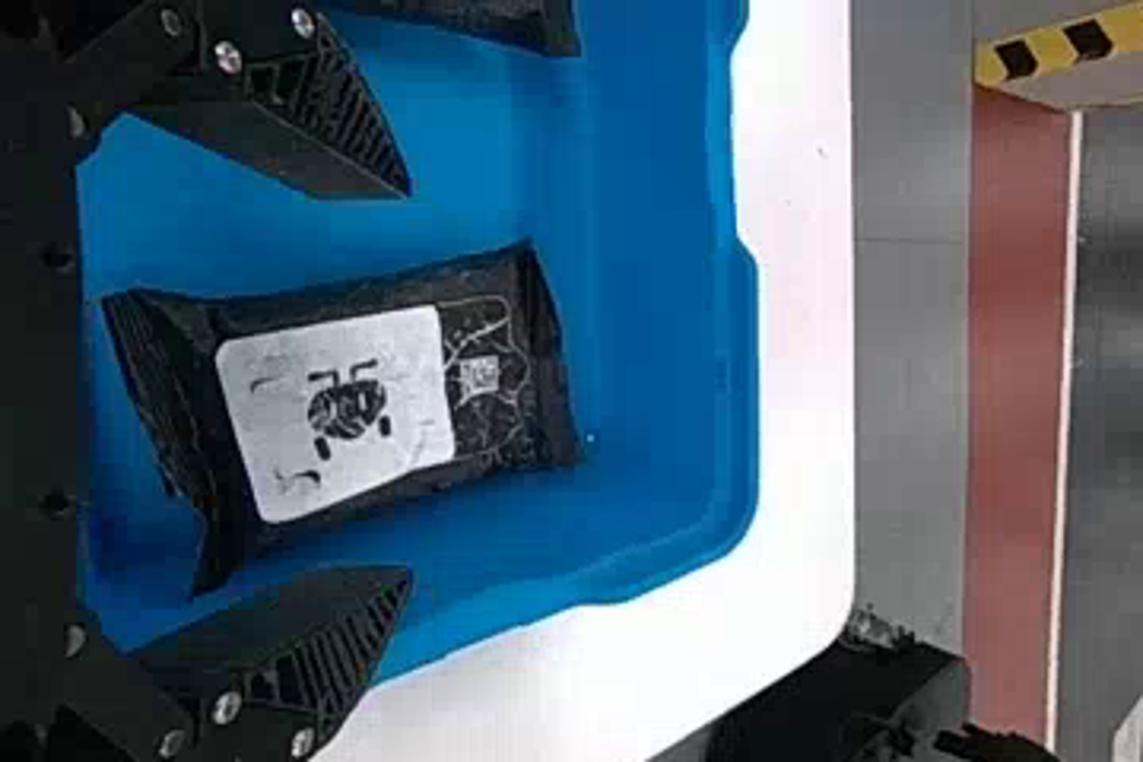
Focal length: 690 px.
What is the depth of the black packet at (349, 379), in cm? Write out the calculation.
Real size ~ 13.3 cm
Endpoints: (153, 445), (553, 312)
Size in the image = sqrt((553 - 153)**2 + (445 - 312)**2) = 422 px
Distance from the camera = focal length * real size / size in the image = 690 * 13.3 / 422 = 21.7 cm
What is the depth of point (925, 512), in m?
2.105
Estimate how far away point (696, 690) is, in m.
0.387
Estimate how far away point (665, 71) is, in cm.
27.6
